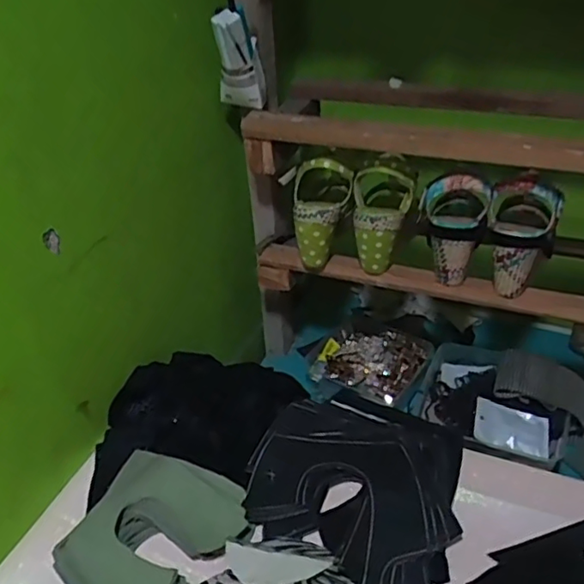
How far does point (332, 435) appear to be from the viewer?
0.681m

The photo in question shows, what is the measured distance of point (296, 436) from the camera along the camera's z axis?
0.685 meters

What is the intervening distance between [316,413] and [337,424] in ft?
0.099

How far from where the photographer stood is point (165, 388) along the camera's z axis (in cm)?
74.7

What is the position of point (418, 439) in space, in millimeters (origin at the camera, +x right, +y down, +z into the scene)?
(143, 166, 681)

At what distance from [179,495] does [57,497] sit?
0.520ft

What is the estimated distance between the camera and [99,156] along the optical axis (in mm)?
641

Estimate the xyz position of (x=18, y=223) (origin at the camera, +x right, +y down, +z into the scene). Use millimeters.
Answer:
(-249, -62, 549)

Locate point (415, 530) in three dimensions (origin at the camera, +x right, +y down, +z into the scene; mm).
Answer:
(121, 235, 595)

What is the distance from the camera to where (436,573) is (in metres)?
0.577

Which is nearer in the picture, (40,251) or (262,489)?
(40,251)

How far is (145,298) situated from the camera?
0.768 meters

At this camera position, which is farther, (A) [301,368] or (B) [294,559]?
(A) [301,368]

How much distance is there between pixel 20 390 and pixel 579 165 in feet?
2.060

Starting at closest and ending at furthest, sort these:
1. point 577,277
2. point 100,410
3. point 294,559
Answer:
point 294,559, point 100,410, point 577,277

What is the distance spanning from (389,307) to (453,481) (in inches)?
20.57

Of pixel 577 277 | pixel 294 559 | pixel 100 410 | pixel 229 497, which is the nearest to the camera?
pixel 294 559

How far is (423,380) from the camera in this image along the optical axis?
0.913 metres

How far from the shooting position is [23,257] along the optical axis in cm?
56.4

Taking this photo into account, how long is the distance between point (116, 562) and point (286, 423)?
228mm

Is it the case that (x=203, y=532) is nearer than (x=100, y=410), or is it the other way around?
(x=203, y=532)

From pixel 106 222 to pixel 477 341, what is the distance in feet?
2.396

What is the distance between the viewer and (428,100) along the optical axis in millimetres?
840
